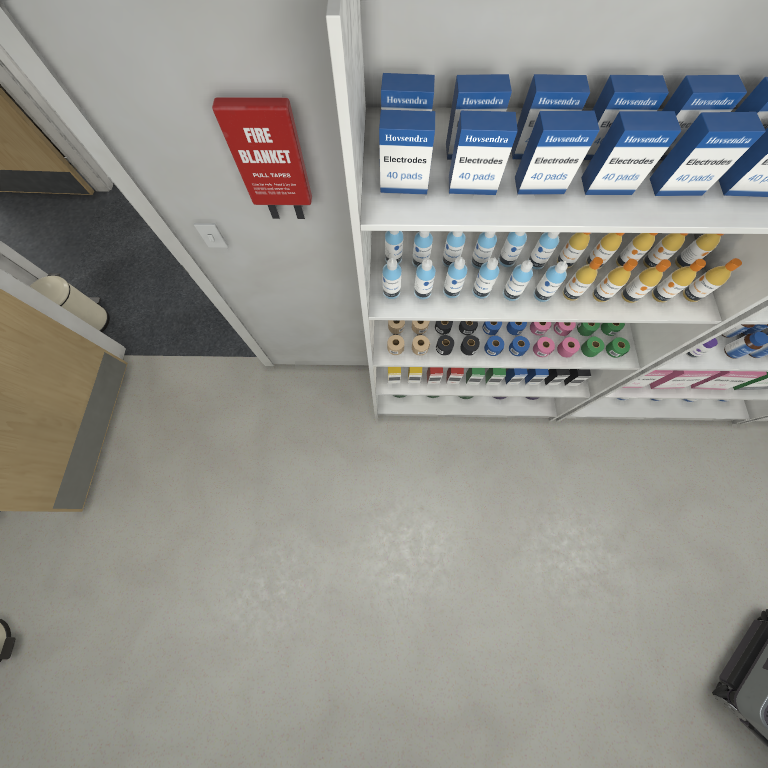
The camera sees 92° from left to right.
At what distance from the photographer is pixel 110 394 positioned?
2295 millimetres

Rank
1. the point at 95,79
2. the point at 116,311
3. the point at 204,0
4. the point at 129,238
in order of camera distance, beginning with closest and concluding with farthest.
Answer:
the point at 204,0 → the point at 95,79 → the point at 116,311 → the point at 129,238

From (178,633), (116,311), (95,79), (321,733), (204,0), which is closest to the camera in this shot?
(204,0)

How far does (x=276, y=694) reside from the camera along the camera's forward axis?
6.040ft

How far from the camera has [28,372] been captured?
1773mm

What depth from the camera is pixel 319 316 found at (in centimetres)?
183.4

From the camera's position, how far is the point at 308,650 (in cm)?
190.2

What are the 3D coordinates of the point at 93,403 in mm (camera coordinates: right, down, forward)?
(-1709, 115, 2167)

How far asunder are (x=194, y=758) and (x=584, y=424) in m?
2.69

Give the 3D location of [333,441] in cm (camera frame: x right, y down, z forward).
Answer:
(-31.0, 35.3, 226.2)

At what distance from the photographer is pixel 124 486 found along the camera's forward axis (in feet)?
7.16

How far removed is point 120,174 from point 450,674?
2.48 m

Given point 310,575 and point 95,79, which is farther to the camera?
point 310,575

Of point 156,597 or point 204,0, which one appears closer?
point 204,0

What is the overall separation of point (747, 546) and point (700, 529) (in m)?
0.25

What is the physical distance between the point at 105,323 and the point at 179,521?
4.801 ft

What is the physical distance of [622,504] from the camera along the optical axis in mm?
2128

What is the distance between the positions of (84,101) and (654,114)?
124.1 centimetres

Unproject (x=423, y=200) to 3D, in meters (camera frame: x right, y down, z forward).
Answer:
(0.084, -0.390, 0.782)

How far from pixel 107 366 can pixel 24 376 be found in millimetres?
511

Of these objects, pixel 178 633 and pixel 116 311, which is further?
pixel 116 311

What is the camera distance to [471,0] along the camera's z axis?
694 mm

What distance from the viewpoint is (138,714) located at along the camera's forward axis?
1.82m
